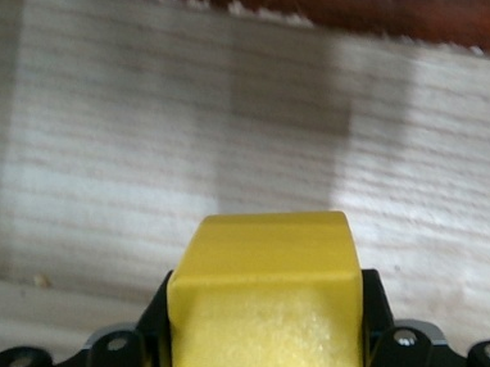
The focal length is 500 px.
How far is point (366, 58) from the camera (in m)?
0.206
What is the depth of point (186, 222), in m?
0.214
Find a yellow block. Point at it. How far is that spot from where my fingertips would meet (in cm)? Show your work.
Where the fingertips would meet: pixel (273, 293), depth ≈ 16.4 cm
Yellow block: pixel (264, 290), depth ≈ 12.1 cm
Forward = object depth - fingertip depth = 12.1 - 16.4 = -4.3 cm
Right of the fingertips ≈ 0.1 cm
Down from the fingertips ≈ -1.6 cm
Total distance = sqrt(forward^2 + right^2 + down^2) = sqrt((-4.3)^2 + 0.1^2 + (-1.6)^2) = 4.6 cm
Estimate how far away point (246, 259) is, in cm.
13.0
